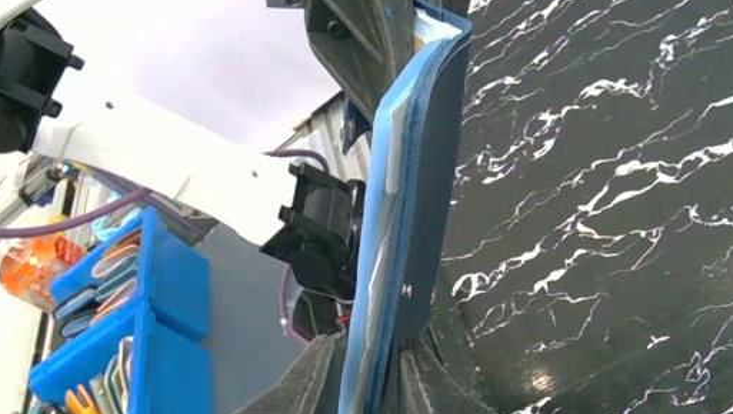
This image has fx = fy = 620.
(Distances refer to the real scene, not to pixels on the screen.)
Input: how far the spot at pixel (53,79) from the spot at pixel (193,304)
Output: 370 mm
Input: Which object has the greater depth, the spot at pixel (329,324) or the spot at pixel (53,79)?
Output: The spot at pixel (329,324)
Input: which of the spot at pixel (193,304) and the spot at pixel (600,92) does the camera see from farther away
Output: The spot at pixel (193,304)
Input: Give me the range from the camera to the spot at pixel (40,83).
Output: 440 mm
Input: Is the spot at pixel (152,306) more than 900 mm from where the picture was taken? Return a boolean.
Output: False
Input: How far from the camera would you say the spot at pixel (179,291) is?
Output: 743 mm
